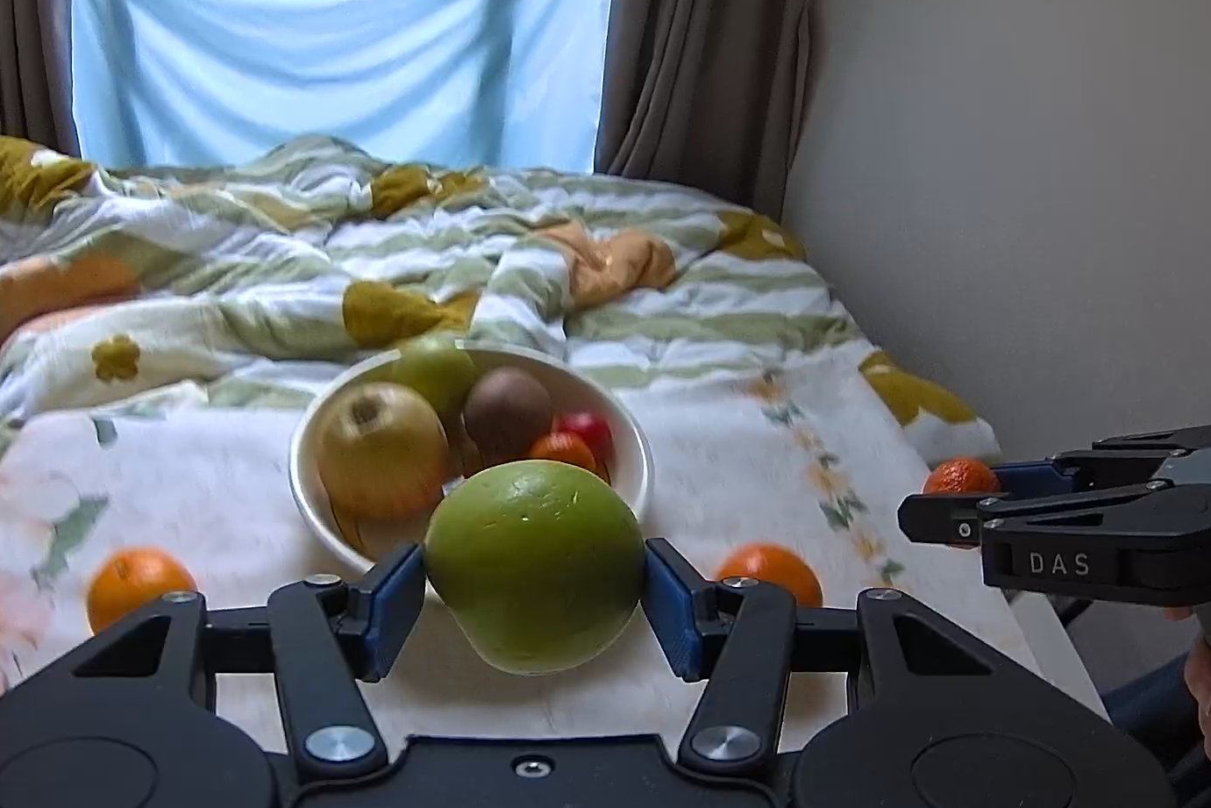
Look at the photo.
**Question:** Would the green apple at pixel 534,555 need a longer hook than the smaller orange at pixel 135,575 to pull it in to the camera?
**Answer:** no

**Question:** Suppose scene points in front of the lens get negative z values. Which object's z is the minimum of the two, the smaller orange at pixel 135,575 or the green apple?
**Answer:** the smaller orange

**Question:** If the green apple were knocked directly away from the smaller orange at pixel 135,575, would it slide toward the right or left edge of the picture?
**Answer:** right

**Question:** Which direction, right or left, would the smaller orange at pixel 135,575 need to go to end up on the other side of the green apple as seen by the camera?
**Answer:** right

